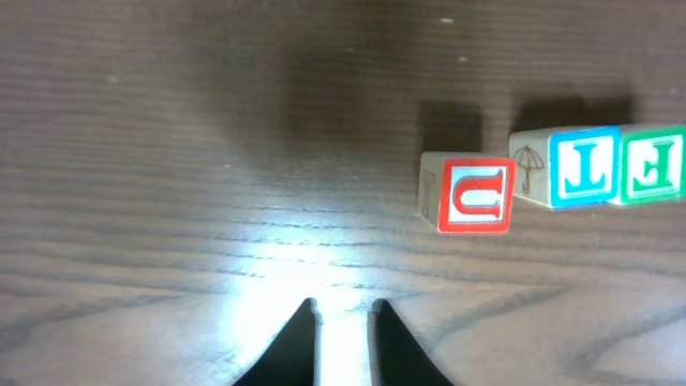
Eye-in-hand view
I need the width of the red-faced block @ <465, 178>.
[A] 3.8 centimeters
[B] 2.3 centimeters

A

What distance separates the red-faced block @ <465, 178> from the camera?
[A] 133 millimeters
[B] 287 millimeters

A

